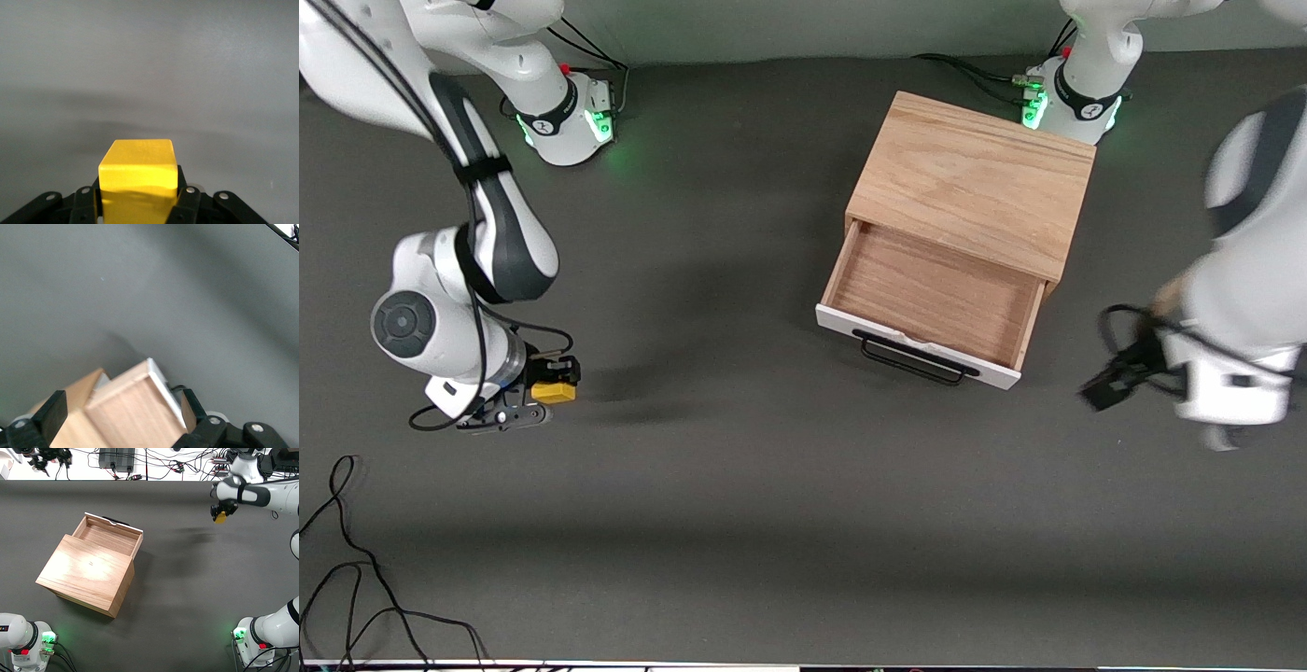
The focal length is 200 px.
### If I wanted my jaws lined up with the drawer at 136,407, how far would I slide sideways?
7 millimetres to the right

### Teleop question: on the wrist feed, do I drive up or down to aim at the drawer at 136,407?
Down

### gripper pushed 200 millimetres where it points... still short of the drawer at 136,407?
Yes

